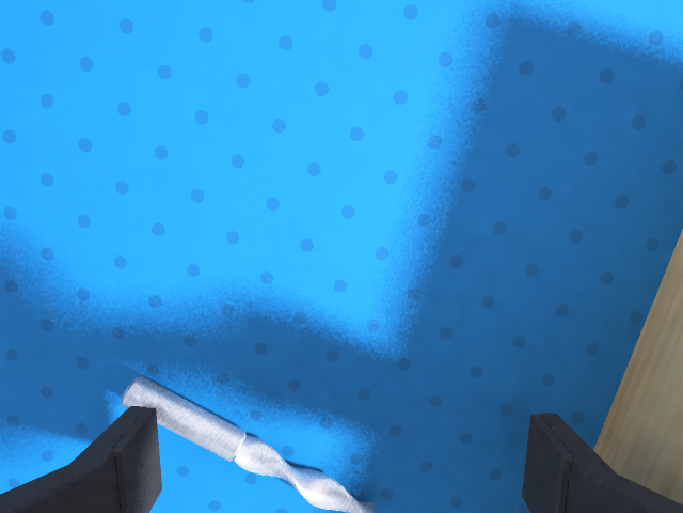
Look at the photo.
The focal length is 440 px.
**Question:** Could you tell me how far apart the spot at pixel (x=48, y=304) and the spot at pixel (x=272, y=211) really are? Report lengths in m. Format: JSON
**Answer:** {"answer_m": 0.066}

**Question:** Could you tell me how far apart the spot at pixel (x=556, y=10) and the spot at pixel (x=295, y=316) really are? Report lengths in m. Format: JSON
**Answer:** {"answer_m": 0.098}

**Question:** Could you tell me how far apart the spot at pixel (x=633, y=381) and the spot at pixel (x=449, y=145) really are? Report lengths in m. Format: JSON
**Answer:** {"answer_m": 0.077}

**Question:** Is the spot at pixel (x=48, y=304) more than 0.28 meters from where the picture was taken? Format: JSON
**Answer:** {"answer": false}

